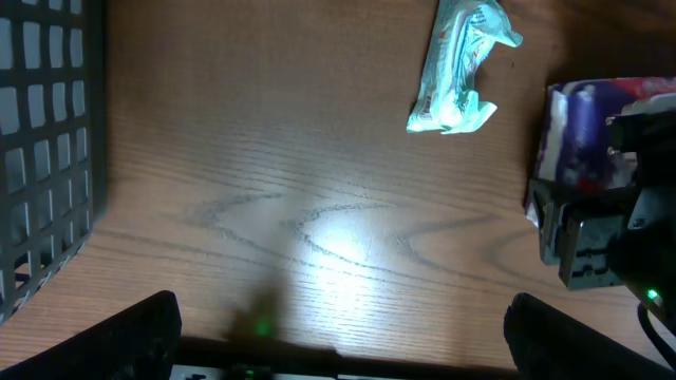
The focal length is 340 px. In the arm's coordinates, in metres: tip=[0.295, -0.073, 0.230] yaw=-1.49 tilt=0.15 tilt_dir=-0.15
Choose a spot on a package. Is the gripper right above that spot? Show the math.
Package: pixel (581, 138)
Where the gripper would land: (331, 148)
Gap right in the picture ~ 0.213 m
Gap up in the picture ~ 0.018 m
Picture right, in the arm's axes = (cos(yaw), sin(yaw)) = (cos(-1.49), sin(-1.49)) = (0.081, -0.997)
Picture up, in the arm's axes = (-sin(yaw), cos(yaw)) = (0.997, 0.081)
Move = gap right * picture right + gap up * picture up = 0.213 * (0.081, -0.997) + 0.018 * (0.997, 0.081) = (0.035, -0.211) m
Target = tip + move = (0.295, -0.073) + (0.035, -0.211) = (0.330, -0.284) m
Length of the move = sqrt(0.035**2 + (-0.211)**2) = 0.214 m
Lined up (within 0.02 m)? 0.214 >= 0.02, so no
